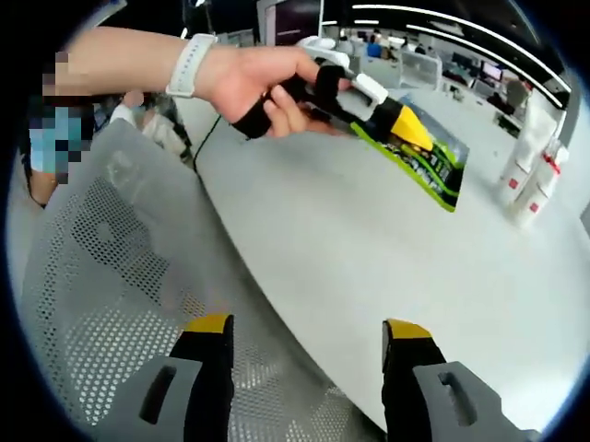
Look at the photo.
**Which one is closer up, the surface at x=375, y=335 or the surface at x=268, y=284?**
The surface at x=375, y=335

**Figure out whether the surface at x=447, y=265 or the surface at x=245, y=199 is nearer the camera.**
The surface at x=447, y=265

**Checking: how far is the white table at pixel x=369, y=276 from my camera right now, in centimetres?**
15.6 centimeters

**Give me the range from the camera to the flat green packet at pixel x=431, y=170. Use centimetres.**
14.1 centimeters

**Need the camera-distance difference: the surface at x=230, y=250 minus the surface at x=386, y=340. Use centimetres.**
9.9 centimeters

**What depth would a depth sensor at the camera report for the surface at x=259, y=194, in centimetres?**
22.0 centimeters

